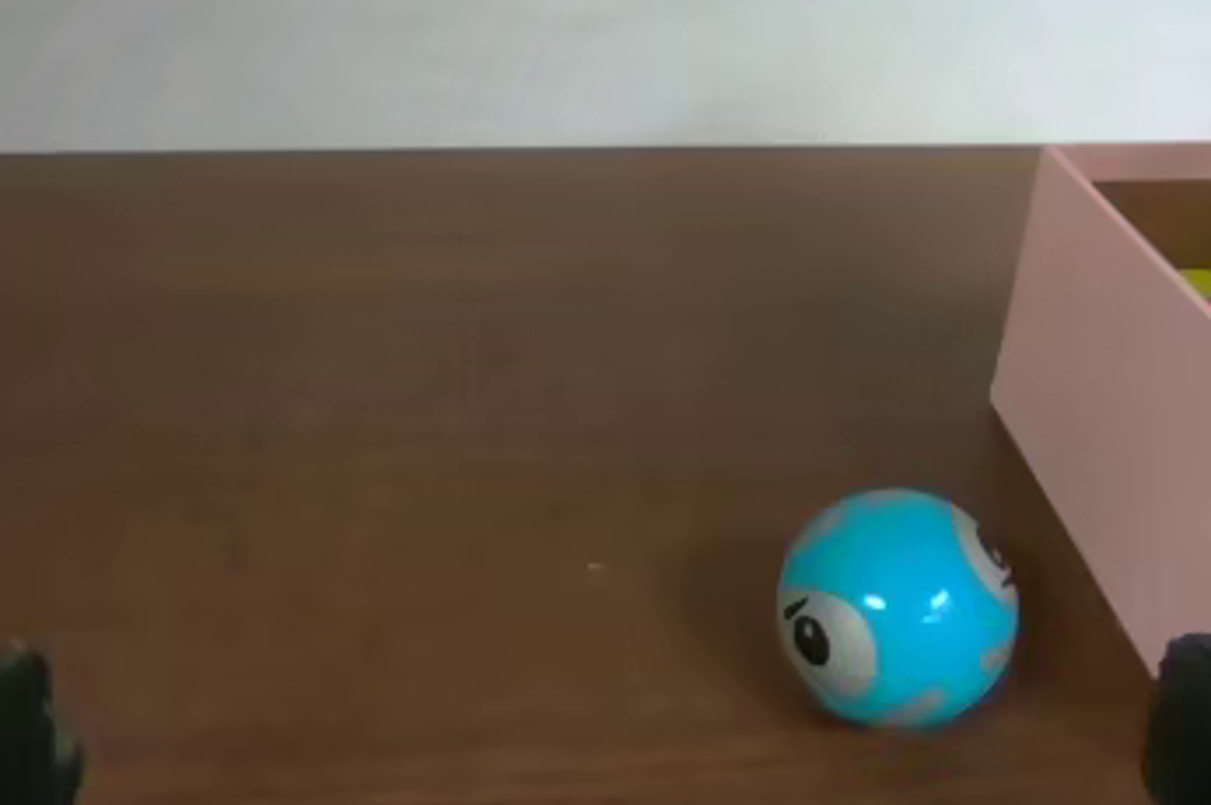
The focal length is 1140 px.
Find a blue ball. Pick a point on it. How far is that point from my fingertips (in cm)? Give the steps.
Where the fingertips would meet: pixel (608, 702), depth ≈ 9.5 cm
Blue ball: pixel (901, 600), depth ≈ 26.5 cm
Ahead = object depth - fingertip depth = 26.5 - 9.5 = 17.0 cm
Right of the fingertips ≈ 6.6 cm
Down from the fingertips ≈ 3.6 cm
Total distance = √(ahead² + right² + down²) = √(17.0² + 6.6² + 3.6²) = 18.6 cm
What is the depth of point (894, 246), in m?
0.527
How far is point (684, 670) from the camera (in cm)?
31.0
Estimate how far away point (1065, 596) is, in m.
0.335
